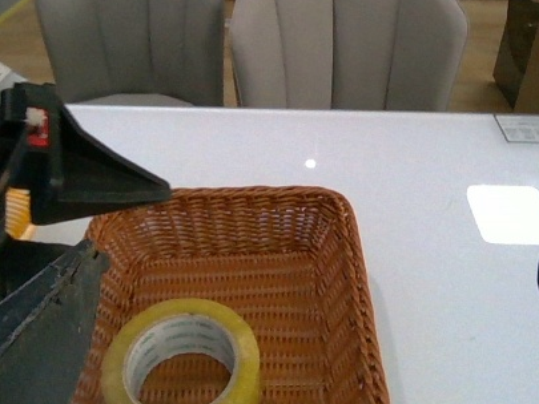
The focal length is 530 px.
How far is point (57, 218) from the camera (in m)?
0.27
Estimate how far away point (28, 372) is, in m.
0.08
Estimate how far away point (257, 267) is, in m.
0.52
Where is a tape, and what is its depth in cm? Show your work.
Pixel: (179, 326)
Edges: (101, 374), (258, 374)
Apparent size = 258 - 101 = 157 px
Real size ≈ 11.0 cm
Depth = focal length × real size / apparent size = 530 × 11.0 / 157 = 37.1 cm
